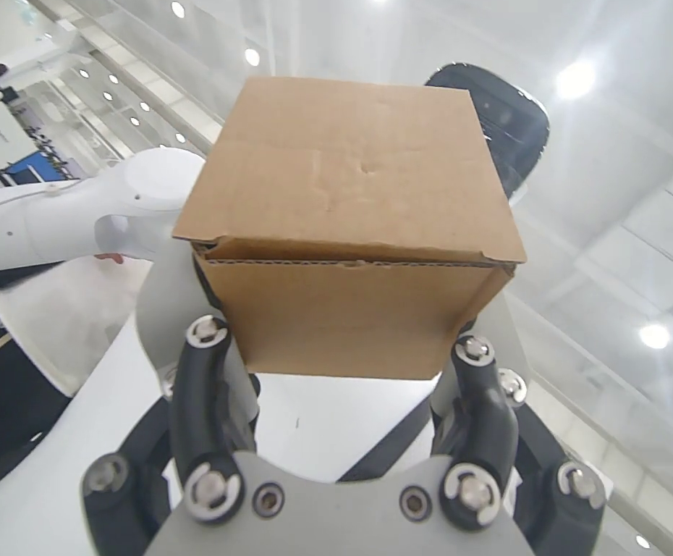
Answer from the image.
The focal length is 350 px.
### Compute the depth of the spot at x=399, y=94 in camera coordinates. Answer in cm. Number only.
12

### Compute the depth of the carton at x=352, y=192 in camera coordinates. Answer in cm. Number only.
9

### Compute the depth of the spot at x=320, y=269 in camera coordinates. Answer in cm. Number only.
8

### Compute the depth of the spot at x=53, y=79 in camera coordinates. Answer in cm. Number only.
584

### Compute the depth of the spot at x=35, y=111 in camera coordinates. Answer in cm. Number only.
569

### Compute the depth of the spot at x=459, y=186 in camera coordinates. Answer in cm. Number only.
9

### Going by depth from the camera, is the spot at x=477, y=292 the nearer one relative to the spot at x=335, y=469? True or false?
True

